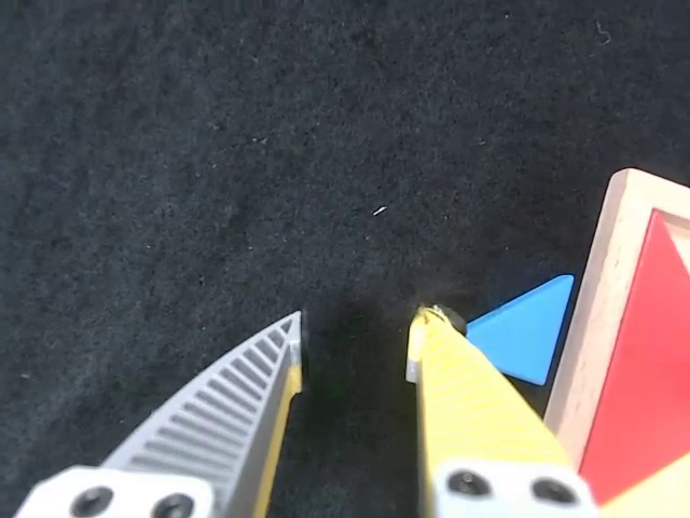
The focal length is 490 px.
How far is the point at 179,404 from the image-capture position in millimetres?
98

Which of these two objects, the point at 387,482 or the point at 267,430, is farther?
the point at 387,482

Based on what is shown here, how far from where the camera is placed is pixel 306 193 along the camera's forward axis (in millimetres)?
145

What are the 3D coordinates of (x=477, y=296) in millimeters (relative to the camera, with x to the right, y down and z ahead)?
(43, 13, 147)

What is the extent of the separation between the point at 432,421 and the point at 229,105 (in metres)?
0.103

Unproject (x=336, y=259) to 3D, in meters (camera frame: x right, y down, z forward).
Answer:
(0.001, 0.002, 0.144)

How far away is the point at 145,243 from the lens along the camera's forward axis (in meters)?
0.140

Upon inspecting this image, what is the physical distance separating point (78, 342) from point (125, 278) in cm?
2.1

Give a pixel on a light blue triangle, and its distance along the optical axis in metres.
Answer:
(522, 323), 0.143 metres

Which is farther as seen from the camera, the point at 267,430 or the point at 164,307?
the point at 164,307

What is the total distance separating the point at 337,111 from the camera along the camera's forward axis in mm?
147

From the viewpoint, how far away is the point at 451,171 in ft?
0.490

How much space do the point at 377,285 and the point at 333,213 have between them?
0.082 feet

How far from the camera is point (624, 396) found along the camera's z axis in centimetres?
14.3

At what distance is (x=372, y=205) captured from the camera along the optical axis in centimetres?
14.6

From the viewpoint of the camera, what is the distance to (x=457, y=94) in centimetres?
15.1

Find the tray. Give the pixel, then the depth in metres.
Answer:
(591,314), 0.145 metres

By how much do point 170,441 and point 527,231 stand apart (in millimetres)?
115
